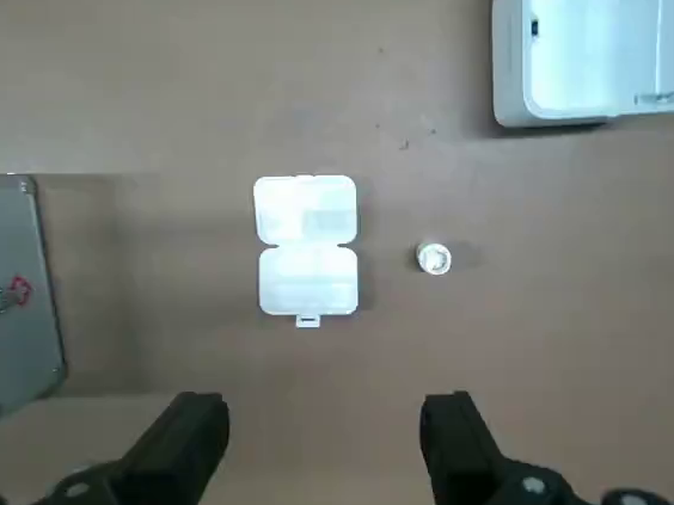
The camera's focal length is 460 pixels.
- From this vantage point, how far off is the medicine bottle located at x=434, y=259? Give it in metres. A rough figure will do.
= 0.48
- Let me know the depth of the medicine box located at x=306, y=247. Give it in metres. A rough figure will do.
= 0.52
- Given 0.2 m, is the spot at x=353, y=129 nearer the camera than that?
= No
- Which one is closer up, the spot at x=44, y=468 or the spot at x=24, y=79?
= spot at x=24, y=79
- From the camera, how far is the spot at x=311, y=319? Give it in metres. A rough figure will do.
= 0.51
